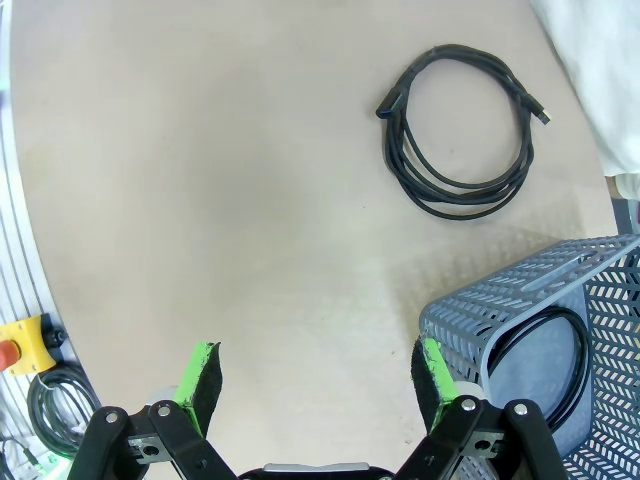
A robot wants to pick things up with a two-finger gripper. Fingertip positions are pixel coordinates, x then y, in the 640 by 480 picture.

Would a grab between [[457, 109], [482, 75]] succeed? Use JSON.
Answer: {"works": false, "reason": "misses"}

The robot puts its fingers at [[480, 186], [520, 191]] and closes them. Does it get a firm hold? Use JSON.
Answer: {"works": false, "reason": "finger_hits_object"}

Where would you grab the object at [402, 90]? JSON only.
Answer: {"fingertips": [[489, 166], [512, 211]]}

